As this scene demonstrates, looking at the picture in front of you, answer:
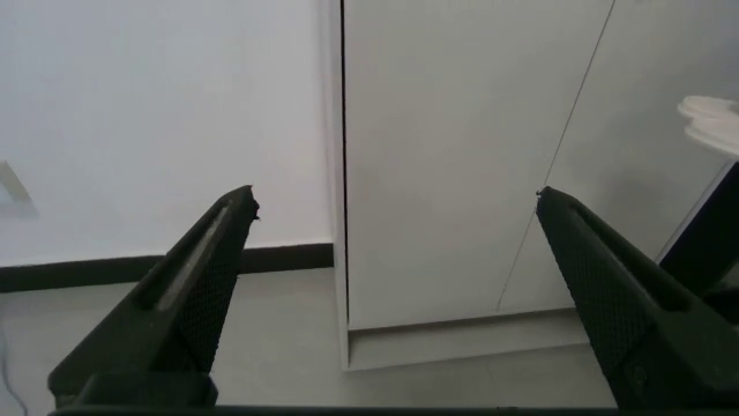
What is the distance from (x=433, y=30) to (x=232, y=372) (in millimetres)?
541

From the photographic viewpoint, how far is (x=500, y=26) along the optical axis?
28.9 centimetres

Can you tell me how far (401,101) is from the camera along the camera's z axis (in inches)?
12.27

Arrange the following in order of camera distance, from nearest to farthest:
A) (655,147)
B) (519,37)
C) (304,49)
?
1. (519,37)
2. (655,147)
3. (304,49)

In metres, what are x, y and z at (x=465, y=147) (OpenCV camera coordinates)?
(0.092, -0.060, 0.350)

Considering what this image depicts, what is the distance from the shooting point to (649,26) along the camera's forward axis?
0.305 m

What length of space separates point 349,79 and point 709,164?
0.410 m

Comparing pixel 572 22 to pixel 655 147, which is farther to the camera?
pixel 655 147

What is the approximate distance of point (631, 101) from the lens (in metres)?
0.344

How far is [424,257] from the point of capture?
432 mm

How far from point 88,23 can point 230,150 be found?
8.75 inches

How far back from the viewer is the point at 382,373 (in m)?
0.575

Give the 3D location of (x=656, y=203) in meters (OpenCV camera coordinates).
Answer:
(0.336, -0.009, 0.431)

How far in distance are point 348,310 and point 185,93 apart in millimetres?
367

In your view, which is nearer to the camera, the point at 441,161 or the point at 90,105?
the point at 441,161

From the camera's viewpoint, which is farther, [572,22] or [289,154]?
[289,154]

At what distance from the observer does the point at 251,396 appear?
543mm

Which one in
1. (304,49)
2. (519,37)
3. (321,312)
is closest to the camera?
(519,37)

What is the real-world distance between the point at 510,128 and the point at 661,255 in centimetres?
32.5

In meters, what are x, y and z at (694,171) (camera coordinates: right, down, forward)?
(0.361, -0.044, 0.409)

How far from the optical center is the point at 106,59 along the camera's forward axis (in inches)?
18.77

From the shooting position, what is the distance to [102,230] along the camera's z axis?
2.017 feet

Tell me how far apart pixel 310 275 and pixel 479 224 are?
0.373 meters
